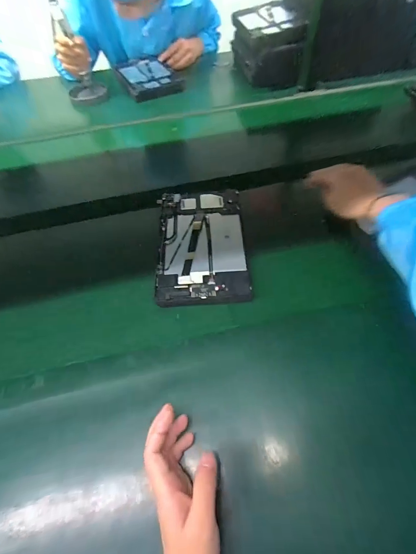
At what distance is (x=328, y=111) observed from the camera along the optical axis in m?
0.83

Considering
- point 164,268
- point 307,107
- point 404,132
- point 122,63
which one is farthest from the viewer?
point 122,63

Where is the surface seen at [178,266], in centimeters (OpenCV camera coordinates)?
(-4.8, -1.7, 45.5)

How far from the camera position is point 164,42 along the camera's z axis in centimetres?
92.6

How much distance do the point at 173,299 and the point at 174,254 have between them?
3.50 inches

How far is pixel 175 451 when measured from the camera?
30.8 centimetres

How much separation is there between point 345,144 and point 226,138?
373 mm

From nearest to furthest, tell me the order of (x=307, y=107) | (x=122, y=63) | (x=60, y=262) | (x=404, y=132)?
1. (x=60, y=262)
2. (x=404, y=132)
3. (x=307, y=107)
4. (x=122, y=63)

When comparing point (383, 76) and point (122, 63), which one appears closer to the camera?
point (383, 76)

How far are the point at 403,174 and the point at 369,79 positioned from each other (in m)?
0.28

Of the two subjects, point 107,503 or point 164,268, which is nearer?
point 107,503

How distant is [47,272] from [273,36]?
0.84m

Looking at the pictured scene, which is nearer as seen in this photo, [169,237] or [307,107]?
[169,237]

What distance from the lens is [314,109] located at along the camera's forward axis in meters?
0.84

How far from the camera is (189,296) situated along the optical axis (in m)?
0.42

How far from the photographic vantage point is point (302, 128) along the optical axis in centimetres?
88.6

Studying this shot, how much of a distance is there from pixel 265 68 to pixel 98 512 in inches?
39.97

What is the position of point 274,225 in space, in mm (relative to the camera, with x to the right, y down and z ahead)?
(129, -99, 539)

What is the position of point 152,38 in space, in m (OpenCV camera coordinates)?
(-0.179, -0.766, 0.893)

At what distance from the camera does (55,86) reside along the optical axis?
0.99 metres

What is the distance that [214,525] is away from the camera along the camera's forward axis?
0.786 feet

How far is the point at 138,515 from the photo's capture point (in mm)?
299

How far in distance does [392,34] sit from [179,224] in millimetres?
882
